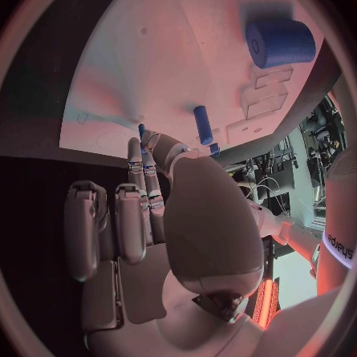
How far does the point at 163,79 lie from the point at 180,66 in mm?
21

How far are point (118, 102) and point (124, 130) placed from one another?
54mm

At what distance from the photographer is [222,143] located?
0.28 m

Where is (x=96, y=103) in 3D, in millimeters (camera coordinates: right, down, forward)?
(-90, -67, 88)

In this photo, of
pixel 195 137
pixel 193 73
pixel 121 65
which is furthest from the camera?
pixel 195 137

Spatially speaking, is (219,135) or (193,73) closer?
(193,73)

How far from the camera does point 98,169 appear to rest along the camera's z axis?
0.846 feet

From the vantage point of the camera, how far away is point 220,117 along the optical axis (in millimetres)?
172

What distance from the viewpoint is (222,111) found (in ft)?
0.52

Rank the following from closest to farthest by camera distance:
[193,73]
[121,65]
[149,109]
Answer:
[121,65]
[193,73]
[149,109]

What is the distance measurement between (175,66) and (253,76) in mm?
89

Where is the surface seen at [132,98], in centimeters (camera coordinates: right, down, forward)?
(-5.1, -7.2, 10.3)

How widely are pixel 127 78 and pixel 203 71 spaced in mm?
76

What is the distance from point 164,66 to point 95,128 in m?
0.12

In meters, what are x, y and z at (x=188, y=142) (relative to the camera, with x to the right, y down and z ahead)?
(0.022, -0.067, 0.244)

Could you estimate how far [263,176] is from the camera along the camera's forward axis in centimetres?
72.6

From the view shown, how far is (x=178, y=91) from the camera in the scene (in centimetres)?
11.1

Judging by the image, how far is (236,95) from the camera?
0.411ft

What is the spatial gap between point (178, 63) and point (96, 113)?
0.10 metres

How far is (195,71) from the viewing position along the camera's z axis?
0.09 m

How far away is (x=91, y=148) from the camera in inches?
6.20

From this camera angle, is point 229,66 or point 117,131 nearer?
point 229,66
